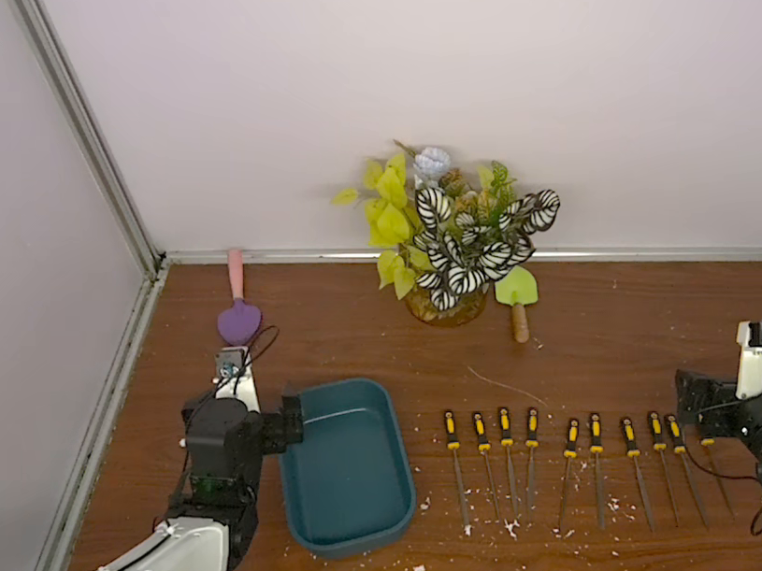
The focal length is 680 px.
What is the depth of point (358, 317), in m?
1.153
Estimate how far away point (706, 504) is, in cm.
93.2
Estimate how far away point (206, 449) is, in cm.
67.6
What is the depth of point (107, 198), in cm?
113.5
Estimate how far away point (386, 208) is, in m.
0.978
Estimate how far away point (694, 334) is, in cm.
113.5
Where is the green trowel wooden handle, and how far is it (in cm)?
(520, 290), 119.3 cm
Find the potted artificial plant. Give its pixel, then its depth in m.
(441, 235), 0.901 m
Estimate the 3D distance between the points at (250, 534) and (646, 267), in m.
0.831
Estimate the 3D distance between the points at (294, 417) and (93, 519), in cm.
35.3
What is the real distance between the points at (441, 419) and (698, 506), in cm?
37.7
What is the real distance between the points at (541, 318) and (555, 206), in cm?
22.7
